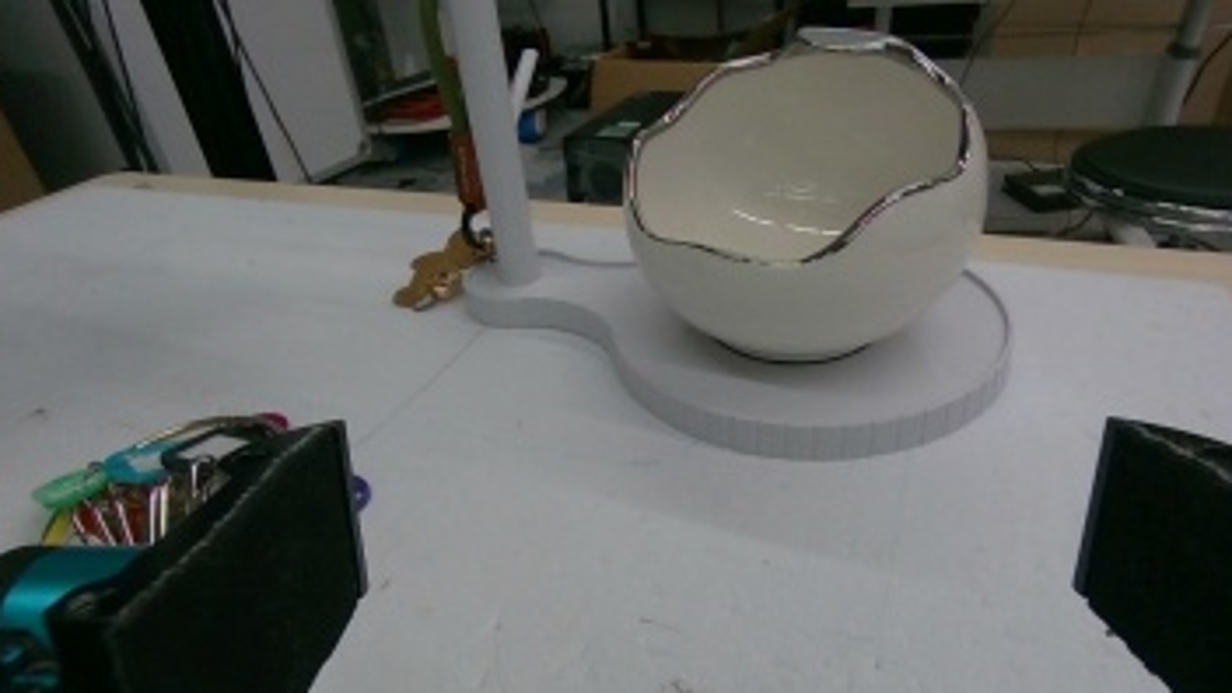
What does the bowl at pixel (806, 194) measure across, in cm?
Around 12.7 cm
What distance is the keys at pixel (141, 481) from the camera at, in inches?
Around 10.1 in
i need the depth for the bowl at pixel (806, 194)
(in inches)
Around 13.1 in
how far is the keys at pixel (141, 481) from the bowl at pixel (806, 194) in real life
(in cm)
Around 28.1 cm
